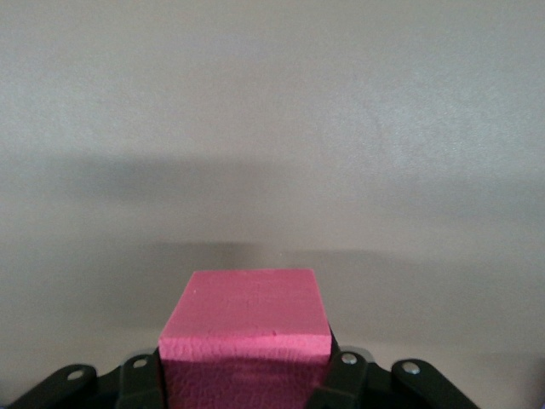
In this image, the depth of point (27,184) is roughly 243 mm.
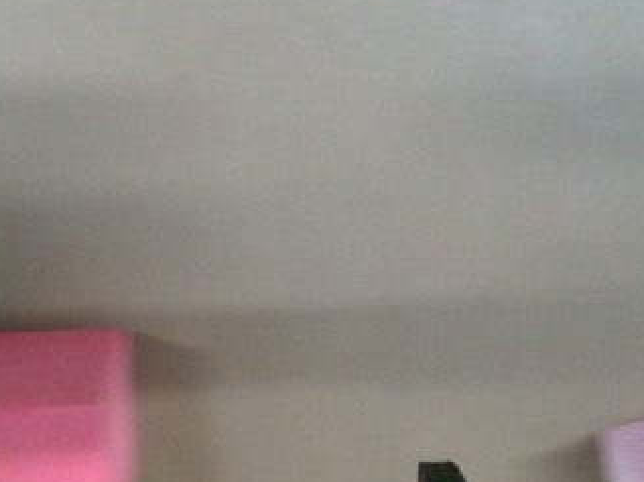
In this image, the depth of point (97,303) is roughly 274 mm.
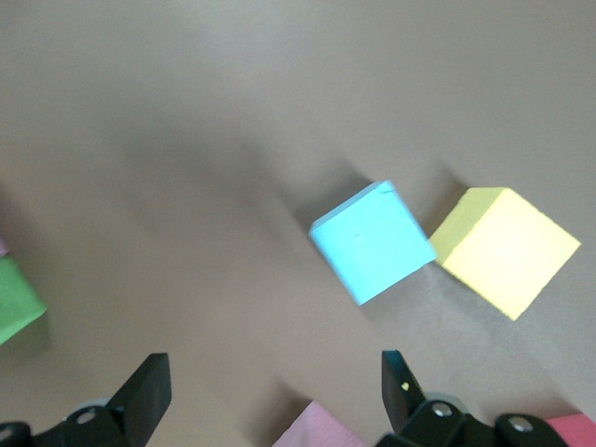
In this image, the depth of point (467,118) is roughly 275 mm.
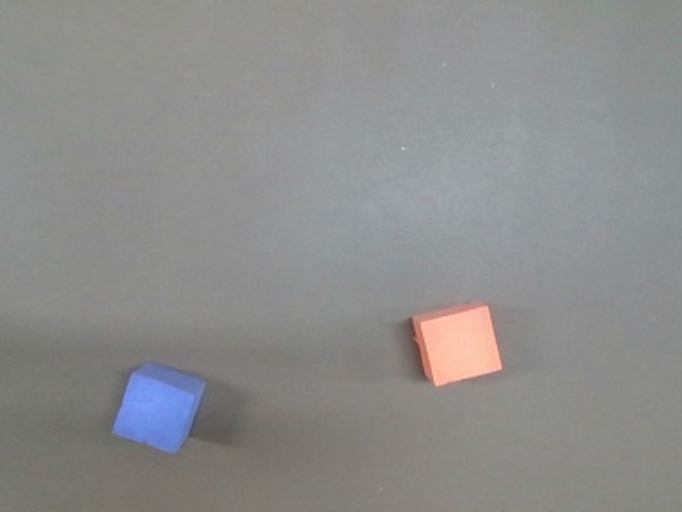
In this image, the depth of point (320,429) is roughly 661 mm.
